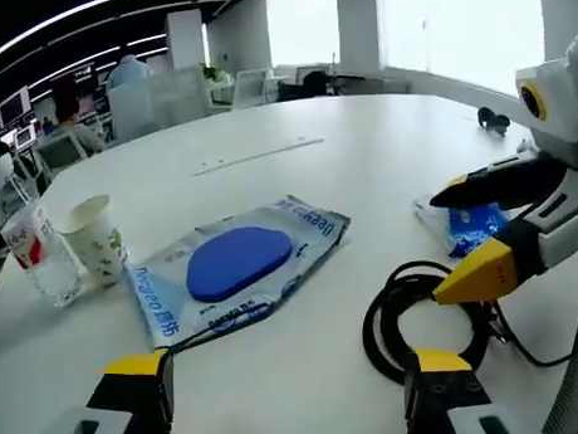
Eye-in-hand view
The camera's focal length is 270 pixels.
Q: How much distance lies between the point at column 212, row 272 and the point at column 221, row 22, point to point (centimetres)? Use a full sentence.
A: The 3D distance between the point at column 212, row 272 and the point at column 221, row 22 comes to 655.5 cm.
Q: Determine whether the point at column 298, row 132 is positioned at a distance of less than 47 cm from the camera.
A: Nope.
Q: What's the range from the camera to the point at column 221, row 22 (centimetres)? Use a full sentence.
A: Relative to the camera, the point at column 221, row 22 sits at a depth of 474.8 cm.
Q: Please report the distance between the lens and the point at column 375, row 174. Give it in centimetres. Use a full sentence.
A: The camera sees the point at column 375, row 174 at a depth of 41.6 cm.
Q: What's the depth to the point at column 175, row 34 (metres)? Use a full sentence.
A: The point at column 175, row 34 is at a depth of 3.977 m.
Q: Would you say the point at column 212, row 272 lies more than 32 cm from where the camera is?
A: Nope.
